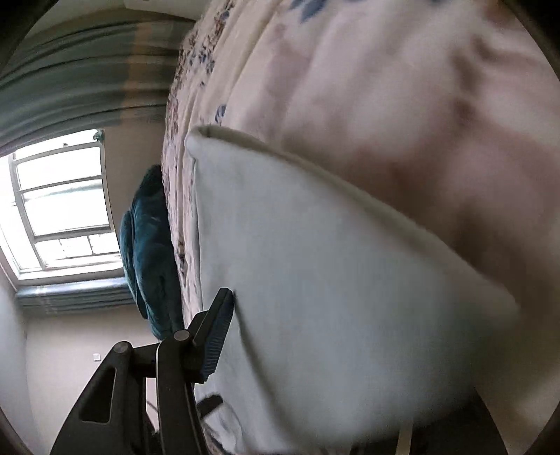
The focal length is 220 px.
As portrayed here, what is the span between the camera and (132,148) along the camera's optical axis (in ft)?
3.726

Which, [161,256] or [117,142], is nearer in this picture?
[161,256]

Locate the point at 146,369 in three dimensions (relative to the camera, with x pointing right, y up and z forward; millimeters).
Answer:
(-55, -56, 65)

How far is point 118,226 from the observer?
1.444 metres

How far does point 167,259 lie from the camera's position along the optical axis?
0.789 m

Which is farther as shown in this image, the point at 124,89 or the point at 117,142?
the point at 117,142

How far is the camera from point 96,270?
1.673 meters

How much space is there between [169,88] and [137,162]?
1.915 ft

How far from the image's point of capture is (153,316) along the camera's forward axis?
0.814 m

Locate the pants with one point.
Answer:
(333, 298)

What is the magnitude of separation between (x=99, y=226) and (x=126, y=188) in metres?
0.681

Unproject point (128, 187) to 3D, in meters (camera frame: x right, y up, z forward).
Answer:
(-1.134, 0.375, 1.306)

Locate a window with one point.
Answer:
(56,210)

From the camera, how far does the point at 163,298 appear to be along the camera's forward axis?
2.481ft

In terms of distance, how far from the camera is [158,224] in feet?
2.829

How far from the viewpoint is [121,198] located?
132.2cm

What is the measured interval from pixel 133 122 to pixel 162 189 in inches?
22.40

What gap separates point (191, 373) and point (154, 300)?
86.2cm
